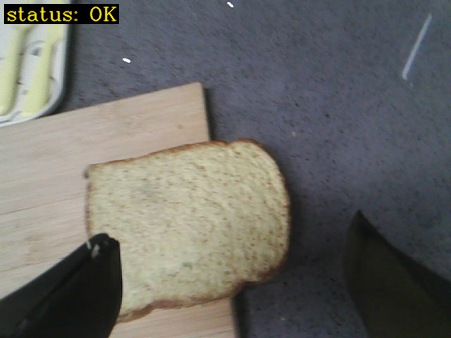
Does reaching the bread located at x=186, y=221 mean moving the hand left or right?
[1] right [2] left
2
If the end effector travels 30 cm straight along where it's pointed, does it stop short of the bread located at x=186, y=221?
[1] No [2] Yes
1
